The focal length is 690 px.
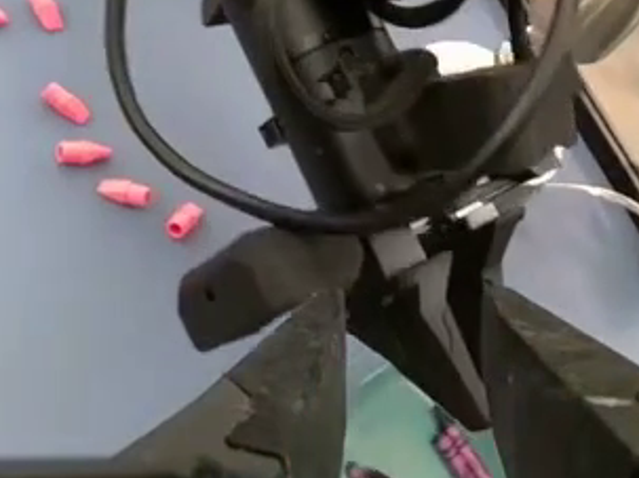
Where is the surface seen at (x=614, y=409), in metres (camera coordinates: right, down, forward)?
(0.028, 0.016, 0.065)

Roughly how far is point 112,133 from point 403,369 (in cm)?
21.1

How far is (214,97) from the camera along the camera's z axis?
0.416m

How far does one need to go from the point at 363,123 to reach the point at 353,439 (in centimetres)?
17.4

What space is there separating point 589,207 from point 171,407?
35.4cm

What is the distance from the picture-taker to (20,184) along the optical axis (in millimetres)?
339

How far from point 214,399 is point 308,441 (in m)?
0.011

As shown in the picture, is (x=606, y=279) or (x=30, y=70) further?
(x=606, y=279)

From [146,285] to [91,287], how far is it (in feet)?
0.083

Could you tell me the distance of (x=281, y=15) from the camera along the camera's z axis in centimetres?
24.2

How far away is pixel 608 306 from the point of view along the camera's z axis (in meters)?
0.471

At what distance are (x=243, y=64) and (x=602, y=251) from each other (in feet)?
0.952

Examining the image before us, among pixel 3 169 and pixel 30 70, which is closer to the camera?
pixel 3 169

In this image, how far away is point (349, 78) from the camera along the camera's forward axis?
0.793 ft

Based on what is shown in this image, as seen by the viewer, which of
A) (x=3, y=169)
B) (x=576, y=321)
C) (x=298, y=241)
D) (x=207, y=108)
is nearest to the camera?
(x=298, y=241)

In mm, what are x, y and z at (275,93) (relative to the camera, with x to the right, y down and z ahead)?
(-16, -54, 254)

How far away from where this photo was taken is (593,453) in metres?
0.069

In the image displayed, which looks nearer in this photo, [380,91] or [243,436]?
[243,436]

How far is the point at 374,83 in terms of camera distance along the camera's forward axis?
24.4 centimetres

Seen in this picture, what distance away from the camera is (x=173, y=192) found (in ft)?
1.222

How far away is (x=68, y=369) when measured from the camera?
307mm

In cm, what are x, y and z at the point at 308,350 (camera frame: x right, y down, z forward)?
(-0.1, 1.3, 8.1)

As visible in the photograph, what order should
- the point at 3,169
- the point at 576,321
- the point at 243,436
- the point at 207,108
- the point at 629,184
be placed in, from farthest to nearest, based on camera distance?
the point at 629,184 > the point at 576,321 > the point at 207,108 > the point at 3,169 > the point at 243,436
